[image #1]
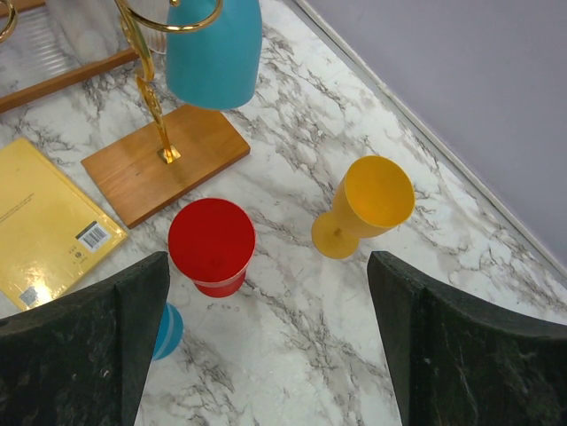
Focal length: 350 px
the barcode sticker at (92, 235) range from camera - 46 cm
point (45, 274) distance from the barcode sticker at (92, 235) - 7 cm
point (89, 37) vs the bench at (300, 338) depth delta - 11 cm
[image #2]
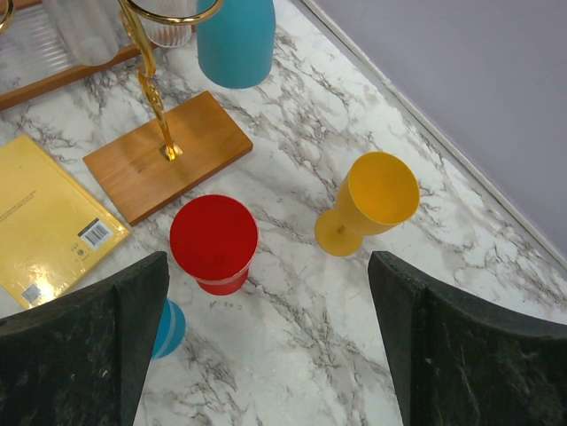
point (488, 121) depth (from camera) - 55 cm
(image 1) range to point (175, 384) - 43 cm
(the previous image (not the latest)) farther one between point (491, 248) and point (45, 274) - point (491, 248)
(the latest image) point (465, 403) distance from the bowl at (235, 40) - 33 cm
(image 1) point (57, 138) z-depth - 51 cm
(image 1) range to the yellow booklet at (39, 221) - 45 cm
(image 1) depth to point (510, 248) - 57 cm
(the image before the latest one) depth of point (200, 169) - 51 cm
